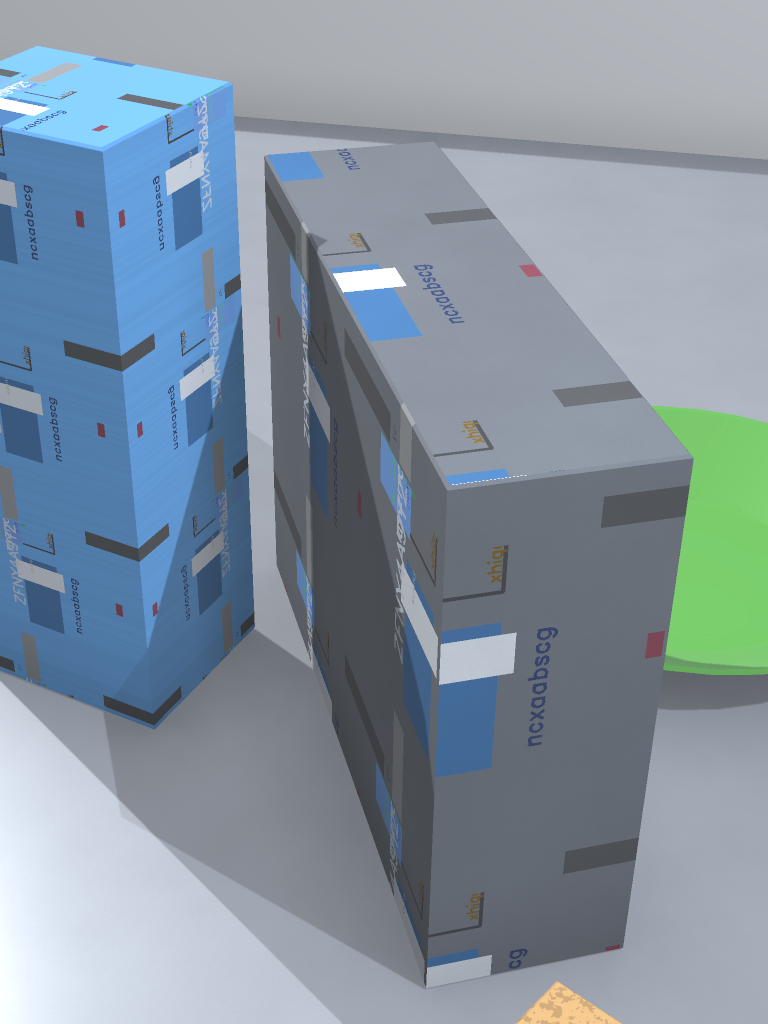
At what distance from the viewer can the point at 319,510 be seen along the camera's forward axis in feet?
1.627

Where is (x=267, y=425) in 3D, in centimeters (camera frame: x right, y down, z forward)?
(-5.2, -3.9, 69.1)

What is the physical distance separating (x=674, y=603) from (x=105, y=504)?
0.222m

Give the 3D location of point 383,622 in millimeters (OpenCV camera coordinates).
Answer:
(0, 30, 424)

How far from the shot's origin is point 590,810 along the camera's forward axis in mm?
409

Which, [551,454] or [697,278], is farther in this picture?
[697,278]

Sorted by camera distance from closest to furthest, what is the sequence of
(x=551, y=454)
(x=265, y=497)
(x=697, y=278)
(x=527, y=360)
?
(x=551, y=454), (x=527, y=360), (x=265, y=497), (x=697, y=278)

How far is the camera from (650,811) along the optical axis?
0.492 m

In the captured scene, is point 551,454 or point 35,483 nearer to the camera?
point 551,454

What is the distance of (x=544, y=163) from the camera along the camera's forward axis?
0.966 meters

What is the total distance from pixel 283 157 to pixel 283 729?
19.0 cm

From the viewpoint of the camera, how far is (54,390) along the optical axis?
0.462 m

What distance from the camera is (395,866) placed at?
45.1 centimetres

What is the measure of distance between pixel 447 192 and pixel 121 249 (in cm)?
11.1

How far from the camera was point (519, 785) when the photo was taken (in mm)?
397

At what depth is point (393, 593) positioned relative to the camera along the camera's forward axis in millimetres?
407

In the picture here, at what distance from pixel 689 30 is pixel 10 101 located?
609 millimetres

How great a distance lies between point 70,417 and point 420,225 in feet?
0.392

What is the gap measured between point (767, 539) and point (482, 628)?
28.0cm

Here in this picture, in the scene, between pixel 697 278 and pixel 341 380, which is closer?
pixel 341 380

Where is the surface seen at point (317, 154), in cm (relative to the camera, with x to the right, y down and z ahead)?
(-2.2, -11.8, 51.0)

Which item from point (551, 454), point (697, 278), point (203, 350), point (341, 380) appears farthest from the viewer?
point (697, 278)

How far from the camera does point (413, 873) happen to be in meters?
0.428
